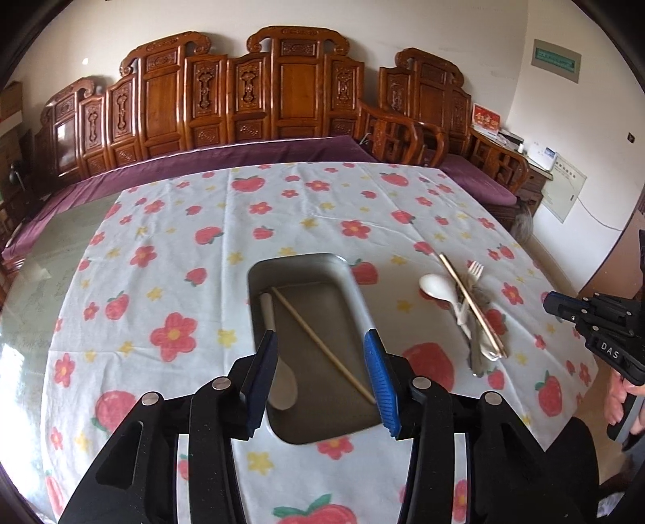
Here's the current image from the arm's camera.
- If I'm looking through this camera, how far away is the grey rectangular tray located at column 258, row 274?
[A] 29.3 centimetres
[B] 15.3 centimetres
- A
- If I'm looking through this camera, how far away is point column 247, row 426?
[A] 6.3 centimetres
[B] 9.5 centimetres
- A
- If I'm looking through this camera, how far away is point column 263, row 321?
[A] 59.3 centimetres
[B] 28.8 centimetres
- B
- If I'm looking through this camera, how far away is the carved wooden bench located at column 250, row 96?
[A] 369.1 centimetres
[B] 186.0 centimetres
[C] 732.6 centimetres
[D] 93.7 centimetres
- D
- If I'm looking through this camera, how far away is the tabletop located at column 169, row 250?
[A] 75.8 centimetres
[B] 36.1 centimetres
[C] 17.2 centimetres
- B
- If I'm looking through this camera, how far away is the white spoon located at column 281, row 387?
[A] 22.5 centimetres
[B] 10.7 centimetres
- A
